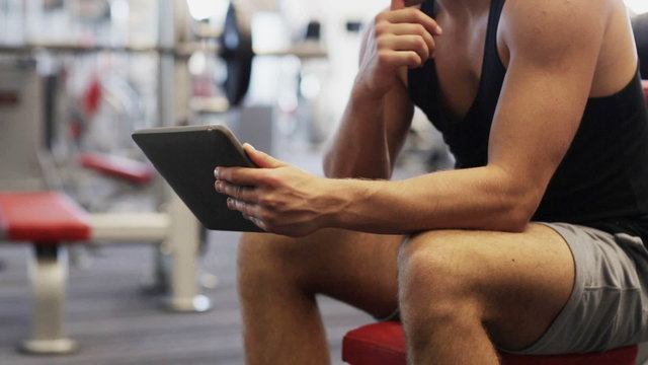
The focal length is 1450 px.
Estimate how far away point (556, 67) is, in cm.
191.6
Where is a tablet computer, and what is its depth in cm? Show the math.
Pixel: (197, 168)
Edges: (163, 127), (248, 231)
Size in pixels = √((248 - 163)² + (231 - 127)²) = 134 px
Real size ≈ 18.0 cm
Depth = focal length × real size / size in pixels = 1450 × 18.0 / 134 = 194.8 cm
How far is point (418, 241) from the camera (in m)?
1.87
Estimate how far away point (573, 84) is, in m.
1.92
